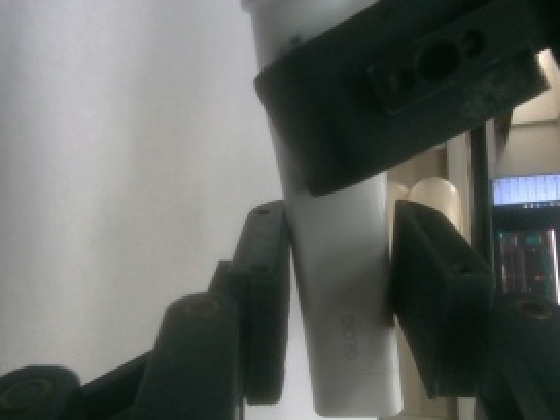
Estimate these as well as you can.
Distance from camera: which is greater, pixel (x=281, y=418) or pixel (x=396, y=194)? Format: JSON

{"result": "pixel (x=396, y=194)"}

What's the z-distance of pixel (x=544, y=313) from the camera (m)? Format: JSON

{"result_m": 0.063}

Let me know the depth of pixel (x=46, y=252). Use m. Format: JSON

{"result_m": 0.127}

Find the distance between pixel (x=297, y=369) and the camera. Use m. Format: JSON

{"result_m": 0.285}

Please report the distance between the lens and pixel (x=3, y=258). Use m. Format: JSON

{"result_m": 0.115}

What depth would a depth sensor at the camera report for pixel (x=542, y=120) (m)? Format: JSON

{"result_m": 4.307}

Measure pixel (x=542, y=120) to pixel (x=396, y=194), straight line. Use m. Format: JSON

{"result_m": 4.820}

